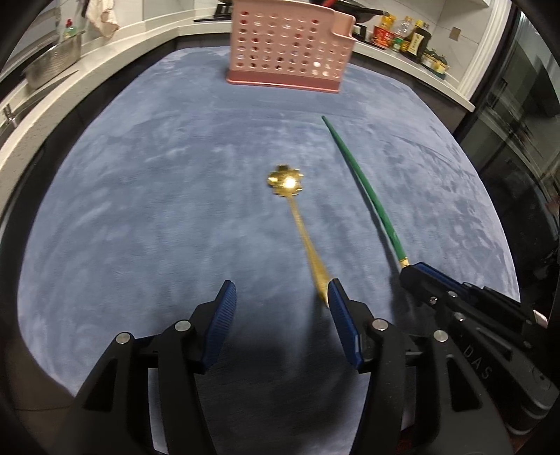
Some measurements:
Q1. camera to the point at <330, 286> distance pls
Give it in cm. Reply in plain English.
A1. The point at <330, 286> sits about 11.3 centimetres away.

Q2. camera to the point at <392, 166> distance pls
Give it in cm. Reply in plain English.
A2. The point at <392, 166> sits about 22.5 centimetres away.

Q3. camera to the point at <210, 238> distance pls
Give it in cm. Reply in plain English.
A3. The point at <210, 238> sits about 15.0 centimetres away.

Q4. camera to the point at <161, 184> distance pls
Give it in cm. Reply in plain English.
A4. The point at <161, 184> sits about 16.5 centimetres away.

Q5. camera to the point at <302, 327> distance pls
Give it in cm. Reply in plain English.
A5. The point at <302, 327> sits about 12.9 centimetres away.

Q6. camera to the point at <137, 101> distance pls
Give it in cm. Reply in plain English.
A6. The point at <137, 101> sits about 23.0 centimetres away.

